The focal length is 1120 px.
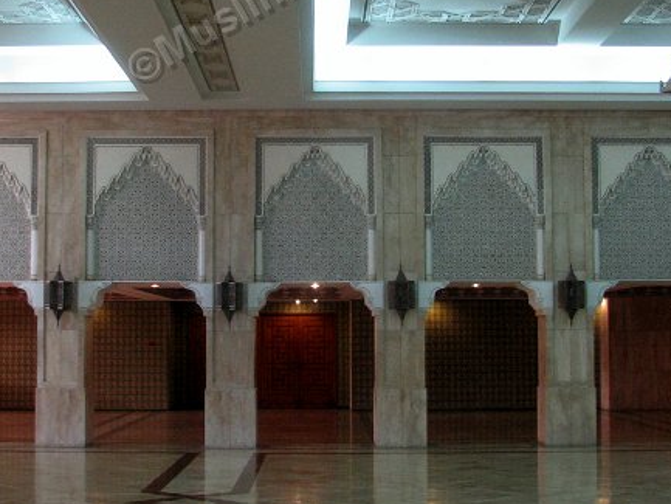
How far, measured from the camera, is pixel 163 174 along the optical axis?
38.1 feet

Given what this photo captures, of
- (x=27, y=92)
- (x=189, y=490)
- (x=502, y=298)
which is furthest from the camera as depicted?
(x=502, y=298)

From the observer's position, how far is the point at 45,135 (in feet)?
38.1

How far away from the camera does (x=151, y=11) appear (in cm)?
820

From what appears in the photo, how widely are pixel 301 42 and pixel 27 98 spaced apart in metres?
3.41

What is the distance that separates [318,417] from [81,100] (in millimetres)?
5955

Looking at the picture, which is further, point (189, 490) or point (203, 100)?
point (203, 100)

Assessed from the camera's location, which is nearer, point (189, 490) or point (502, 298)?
point (189, 490)

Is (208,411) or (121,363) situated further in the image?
(121,363)

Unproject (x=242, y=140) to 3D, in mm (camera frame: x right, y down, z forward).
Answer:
(-967, -1159, 11607)

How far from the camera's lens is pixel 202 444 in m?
11.8

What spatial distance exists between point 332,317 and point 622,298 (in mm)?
4258

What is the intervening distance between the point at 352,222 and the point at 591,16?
3.18m

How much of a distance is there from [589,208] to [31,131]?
5.86 metres

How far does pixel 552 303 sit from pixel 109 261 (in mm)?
4588

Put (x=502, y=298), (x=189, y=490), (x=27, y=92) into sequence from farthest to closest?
(x=502, y=298) > (x=27, y=92) > (x=189, y=490)

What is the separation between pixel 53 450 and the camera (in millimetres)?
11084

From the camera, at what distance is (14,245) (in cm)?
1157

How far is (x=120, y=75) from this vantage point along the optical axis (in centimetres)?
1095

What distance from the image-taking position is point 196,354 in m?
17.2

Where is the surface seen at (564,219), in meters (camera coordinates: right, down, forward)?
(2.37, -0.34, 11.63)

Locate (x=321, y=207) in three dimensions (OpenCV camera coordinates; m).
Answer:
(-0.15, -0.47, 11.60)

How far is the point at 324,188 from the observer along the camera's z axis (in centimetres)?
1161
